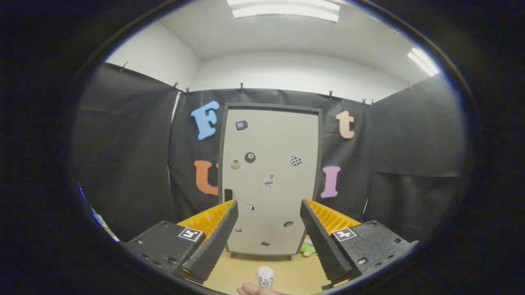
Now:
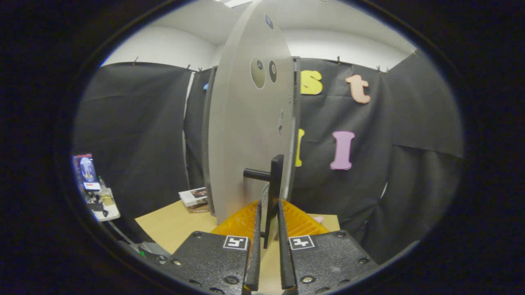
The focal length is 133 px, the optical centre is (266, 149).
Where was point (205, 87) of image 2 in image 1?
[193, 113]
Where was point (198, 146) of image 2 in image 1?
[186, 175]
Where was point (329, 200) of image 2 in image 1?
hidden
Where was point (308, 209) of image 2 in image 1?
hidden
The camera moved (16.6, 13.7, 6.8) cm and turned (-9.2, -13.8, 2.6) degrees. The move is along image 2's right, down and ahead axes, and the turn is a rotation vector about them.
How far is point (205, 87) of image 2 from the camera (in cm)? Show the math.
Match in image 1: (193, 113)
Lens distortion: too large to triangulate
Depth by eye ≈ 96.1 cm
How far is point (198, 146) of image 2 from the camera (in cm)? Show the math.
Match in image 1: (186, 175)
Lens distortion: too large to triangulate
Depth by eye ≈ 100.1 cm
